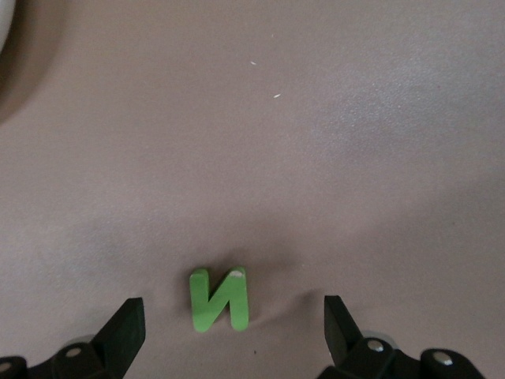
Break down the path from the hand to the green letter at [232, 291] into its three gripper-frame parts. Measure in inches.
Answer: 0.0 left, then 0.3 up, then 0.1 back
